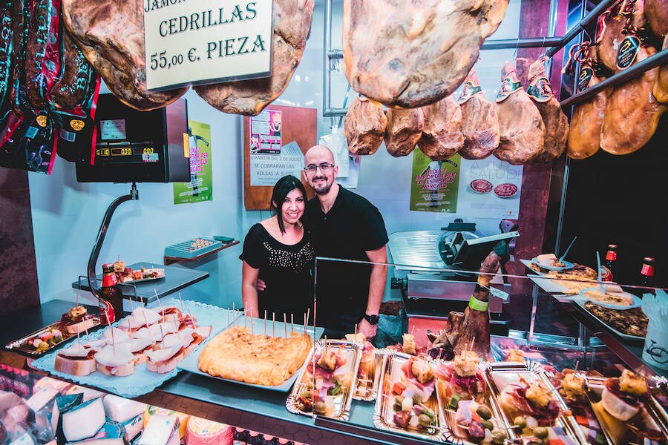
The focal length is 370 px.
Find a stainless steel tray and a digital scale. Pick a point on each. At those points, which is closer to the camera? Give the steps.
Stainless steel tray: pixel (32, 335), depth ≈ 101.4 cm
Digital scale: pixel (139, 144), depth ≈ 116.7 cm
Comparison: 101.4 < 116.7
Closer to the camera: stainless steel tray
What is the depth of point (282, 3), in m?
0.648
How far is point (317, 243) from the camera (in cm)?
159.5
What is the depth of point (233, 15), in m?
0.636
